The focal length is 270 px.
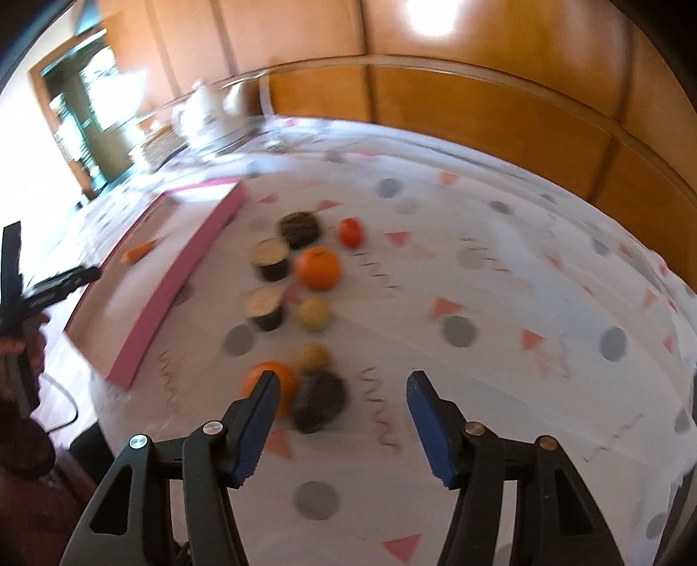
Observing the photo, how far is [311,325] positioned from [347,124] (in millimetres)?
393

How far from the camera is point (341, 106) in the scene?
40.1 centimetres

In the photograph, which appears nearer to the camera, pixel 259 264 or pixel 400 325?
pixel 400 325

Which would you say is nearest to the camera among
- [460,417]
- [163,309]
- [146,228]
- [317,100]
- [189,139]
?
[460,417]

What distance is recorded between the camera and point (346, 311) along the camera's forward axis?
230 mm

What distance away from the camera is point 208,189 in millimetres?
348

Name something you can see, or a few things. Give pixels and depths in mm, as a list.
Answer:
- small glossy red fruit (350, 232): 256 mm

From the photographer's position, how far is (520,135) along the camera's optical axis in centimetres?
26.1

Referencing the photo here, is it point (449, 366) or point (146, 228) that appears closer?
point (449, 366)

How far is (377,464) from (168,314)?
0.25 m

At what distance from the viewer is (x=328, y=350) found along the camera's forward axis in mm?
211

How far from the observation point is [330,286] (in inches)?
9.28

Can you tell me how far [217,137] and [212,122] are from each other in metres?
0.04

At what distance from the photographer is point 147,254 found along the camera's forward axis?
1.020 ft

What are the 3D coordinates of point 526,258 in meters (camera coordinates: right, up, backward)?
(0.186, 0.046, -0.221)

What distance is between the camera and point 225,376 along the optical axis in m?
0.20

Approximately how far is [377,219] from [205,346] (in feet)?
0.74

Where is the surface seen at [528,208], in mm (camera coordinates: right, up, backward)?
(212, 109, -238)
